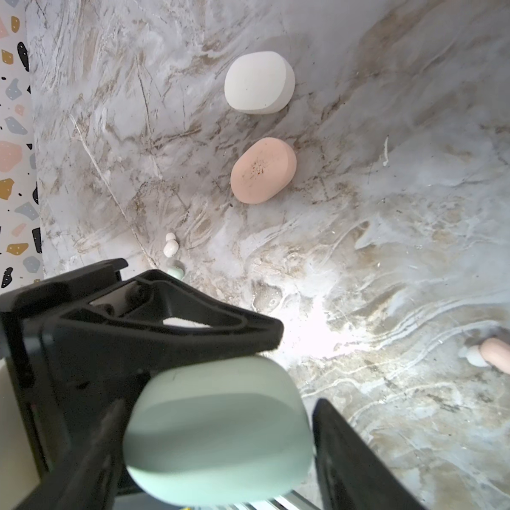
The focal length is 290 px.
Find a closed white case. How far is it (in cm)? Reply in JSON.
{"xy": [259, 82], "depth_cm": 23.1}
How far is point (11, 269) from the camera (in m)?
0.64
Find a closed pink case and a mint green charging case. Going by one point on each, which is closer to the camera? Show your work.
Closed pink case: pixel (262, 170), depth ≈ 23.8 cm
Mint green charging case: pixel (215, 429), depth ≈ 8.2 cm
Comparison: 8.2 < 23.8
Closer to the camera: mint green charging case
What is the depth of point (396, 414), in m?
0.22
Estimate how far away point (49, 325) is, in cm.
9.7
